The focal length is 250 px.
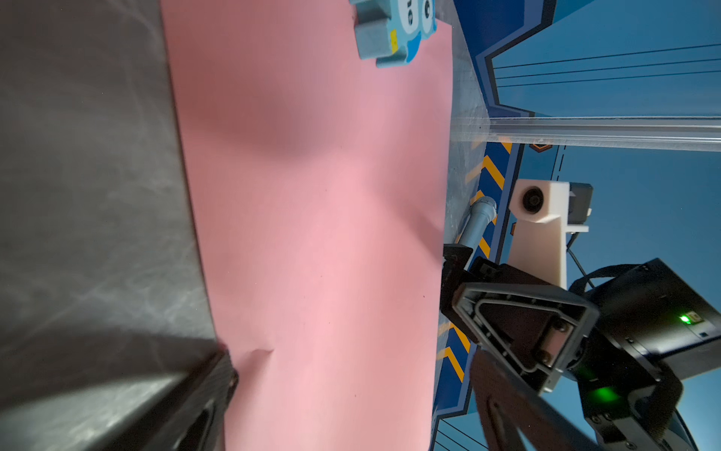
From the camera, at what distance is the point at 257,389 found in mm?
113

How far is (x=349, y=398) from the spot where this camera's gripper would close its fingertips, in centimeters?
9.4

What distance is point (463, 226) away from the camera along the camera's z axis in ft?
1.68

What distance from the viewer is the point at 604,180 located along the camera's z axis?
1.734ft

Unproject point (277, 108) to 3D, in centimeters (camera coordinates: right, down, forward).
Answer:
(-2.8, -3.9, 9.3)

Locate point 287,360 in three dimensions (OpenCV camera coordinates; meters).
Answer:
(-0.032, 0.064, 0.125)

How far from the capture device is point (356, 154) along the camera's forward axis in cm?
13.7

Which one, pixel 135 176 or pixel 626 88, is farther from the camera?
pixel 626 88

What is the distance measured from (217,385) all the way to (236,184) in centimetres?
6.3

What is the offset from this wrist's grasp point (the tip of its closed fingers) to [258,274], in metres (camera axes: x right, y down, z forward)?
(-0.038, -0.030, 0.006)

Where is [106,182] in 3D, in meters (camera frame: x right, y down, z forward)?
(-0.058, -0.009, 0.060)

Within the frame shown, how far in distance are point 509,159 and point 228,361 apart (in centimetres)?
70.6

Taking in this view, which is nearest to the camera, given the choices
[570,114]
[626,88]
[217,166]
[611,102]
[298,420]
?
[217,166]

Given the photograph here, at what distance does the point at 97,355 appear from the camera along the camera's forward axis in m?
0.07

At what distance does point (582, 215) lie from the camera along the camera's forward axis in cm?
19.7

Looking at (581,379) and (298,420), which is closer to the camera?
(298,420)

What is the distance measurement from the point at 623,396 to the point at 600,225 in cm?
46.3

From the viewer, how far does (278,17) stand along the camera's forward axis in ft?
0.28

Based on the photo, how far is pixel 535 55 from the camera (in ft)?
1.10

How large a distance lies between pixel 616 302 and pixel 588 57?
0.968 ft

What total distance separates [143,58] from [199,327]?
7.5 cm

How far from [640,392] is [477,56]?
38.1 cm

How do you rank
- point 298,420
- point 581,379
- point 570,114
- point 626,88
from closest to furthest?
point 298,420, point 581,379, point 626,88, point 570,114

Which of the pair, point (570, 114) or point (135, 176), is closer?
point (135, 176)

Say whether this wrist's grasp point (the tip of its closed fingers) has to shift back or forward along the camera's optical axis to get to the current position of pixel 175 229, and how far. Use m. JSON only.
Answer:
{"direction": "back", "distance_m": 0.021}

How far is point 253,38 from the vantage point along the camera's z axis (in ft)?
0.27

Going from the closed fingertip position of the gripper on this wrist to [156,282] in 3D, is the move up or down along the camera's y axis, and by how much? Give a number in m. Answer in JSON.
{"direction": "up", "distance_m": 0.034}
